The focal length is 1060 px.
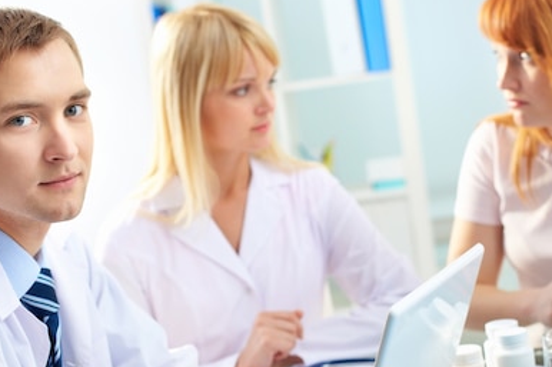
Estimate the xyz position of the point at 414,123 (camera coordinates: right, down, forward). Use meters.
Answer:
(0.52, -0.22, 3.99)

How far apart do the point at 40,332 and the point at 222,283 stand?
36.9 inches

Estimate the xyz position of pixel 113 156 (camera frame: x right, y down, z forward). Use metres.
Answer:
(-0.71, -0.12, 4.62)

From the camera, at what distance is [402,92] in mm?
4011

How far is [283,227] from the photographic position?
8.71 feet

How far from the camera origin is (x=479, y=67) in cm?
490

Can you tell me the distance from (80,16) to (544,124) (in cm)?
261

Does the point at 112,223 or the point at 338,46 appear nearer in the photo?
the point at 112,223

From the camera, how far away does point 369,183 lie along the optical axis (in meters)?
4.22

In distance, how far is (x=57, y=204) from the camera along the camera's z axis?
155 cm

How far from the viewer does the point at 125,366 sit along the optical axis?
6.11 feet

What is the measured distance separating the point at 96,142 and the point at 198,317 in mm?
2206

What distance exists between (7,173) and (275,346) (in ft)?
2.58

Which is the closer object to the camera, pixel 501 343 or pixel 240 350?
pixel 501 343

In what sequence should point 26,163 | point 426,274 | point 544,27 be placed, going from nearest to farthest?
point 26,163
point 544,27
point 426,274

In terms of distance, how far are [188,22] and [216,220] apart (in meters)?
0.49

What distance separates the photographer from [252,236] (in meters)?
2.59

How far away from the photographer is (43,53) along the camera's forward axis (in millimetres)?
1558

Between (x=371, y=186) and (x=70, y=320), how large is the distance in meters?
2.54

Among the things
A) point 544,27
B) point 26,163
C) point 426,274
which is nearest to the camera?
point 26,163

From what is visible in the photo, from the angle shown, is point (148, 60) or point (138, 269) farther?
point (148, 60)

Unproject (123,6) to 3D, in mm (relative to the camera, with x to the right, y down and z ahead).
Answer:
(-670, -779, 4690)

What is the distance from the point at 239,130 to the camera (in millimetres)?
2570
